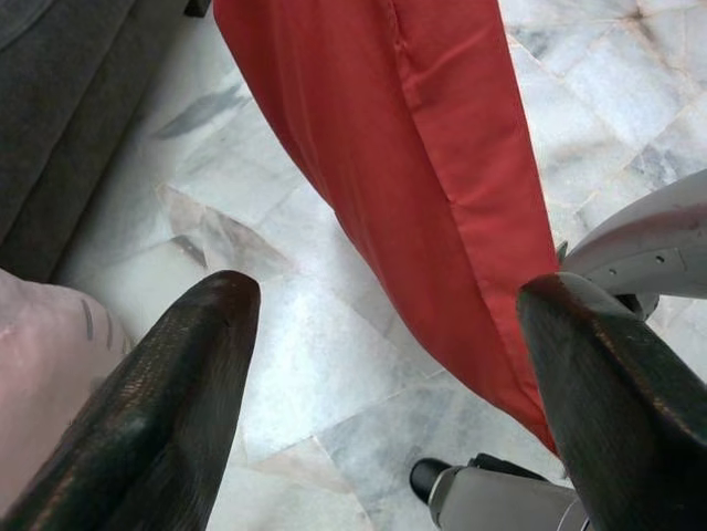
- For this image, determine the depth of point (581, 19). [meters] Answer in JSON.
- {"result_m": 0.97}
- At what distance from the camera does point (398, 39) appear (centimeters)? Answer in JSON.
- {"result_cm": 17}
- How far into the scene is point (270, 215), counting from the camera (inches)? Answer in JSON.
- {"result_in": 34}
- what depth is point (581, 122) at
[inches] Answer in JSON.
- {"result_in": 35}
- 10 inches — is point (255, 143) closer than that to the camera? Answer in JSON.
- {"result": false}
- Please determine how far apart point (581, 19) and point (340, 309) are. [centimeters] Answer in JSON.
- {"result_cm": 84}
